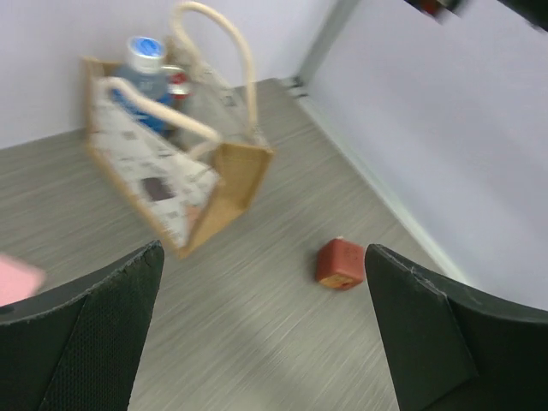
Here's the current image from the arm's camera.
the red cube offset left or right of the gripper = Right: 9.9 cm.
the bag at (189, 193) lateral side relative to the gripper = Left.
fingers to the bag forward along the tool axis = 17.7 cm.
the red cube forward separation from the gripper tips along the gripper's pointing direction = 16.0 cm.
